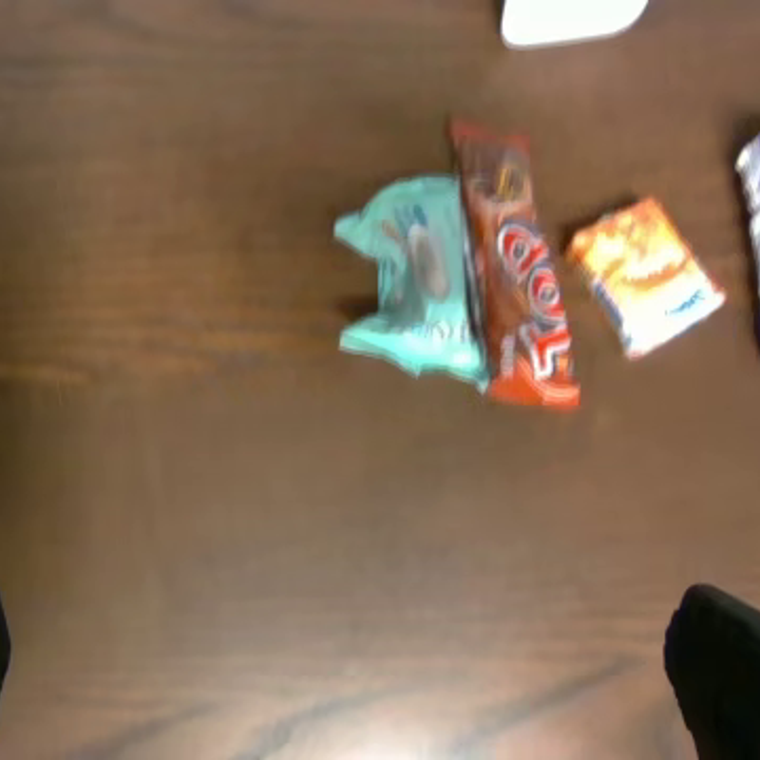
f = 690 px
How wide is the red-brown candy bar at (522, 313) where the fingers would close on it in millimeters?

Measured across, the red-brown candy bar at (522, 313) comes to 42 millimeters.

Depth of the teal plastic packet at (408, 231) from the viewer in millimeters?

The camera's distance to the teal plastic packet at (408, 231) comes out to 365 millimeters.

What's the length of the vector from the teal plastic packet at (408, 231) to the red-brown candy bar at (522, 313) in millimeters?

A straight line from the teal plastic packet at (408, 231) to the red-brown candy bar at (522, 313) would be 74 millimeters long.

